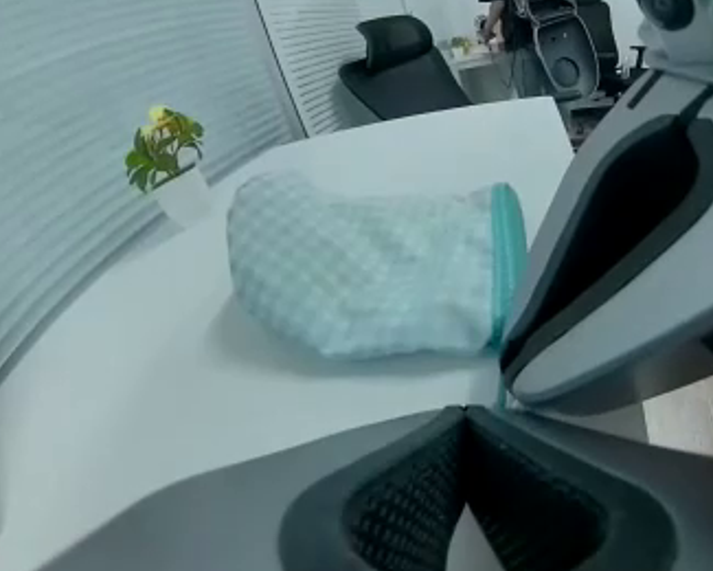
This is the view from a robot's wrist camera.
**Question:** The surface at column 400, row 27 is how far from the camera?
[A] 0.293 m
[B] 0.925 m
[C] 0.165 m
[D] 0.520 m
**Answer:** B

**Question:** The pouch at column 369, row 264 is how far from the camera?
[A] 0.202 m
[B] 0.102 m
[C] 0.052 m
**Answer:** A

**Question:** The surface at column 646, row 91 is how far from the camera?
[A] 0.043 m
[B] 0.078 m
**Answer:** B

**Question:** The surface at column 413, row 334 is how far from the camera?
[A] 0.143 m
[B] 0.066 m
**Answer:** A

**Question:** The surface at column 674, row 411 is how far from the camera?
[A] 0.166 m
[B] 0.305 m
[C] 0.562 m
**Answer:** C

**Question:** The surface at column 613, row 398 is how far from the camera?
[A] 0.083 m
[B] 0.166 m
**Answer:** A

